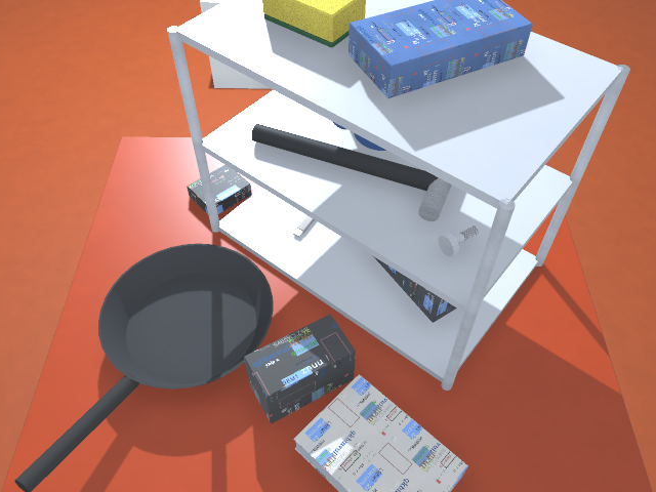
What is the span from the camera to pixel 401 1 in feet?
2.54

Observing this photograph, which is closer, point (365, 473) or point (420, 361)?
point (365, 473)

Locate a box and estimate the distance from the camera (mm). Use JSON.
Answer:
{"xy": [223, 189], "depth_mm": 1033}

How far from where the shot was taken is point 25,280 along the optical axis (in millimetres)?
2023

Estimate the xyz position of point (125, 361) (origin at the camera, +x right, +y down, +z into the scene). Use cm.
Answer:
(-27.4, 15.6, 83.5)

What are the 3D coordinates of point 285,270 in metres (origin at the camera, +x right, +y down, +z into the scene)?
(-0.065, 0.037, 0.944)

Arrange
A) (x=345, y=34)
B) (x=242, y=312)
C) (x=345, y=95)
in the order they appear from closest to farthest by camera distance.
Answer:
(x=345, y=95)
(x=345, y=34)
(x=242, y=312)

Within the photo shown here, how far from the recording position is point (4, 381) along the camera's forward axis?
5.884ft

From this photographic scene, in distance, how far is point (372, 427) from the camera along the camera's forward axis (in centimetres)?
76.1

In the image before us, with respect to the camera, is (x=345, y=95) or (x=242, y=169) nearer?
(x=345, y=95)

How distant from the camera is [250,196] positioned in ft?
3.42

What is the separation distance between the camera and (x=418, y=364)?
33.36 inches

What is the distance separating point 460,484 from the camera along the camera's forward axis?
749mm

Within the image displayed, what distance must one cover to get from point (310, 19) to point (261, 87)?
6.663 feet

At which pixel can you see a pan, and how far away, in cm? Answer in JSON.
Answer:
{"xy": [171, 331], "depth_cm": 88.3}

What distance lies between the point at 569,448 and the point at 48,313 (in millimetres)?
1665

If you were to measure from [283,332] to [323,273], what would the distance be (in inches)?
4.52

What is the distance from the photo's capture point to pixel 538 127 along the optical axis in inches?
24.40

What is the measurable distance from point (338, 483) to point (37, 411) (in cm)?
40.8

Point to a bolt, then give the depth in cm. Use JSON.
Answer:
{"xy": [453, 242], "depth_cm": 71.7}
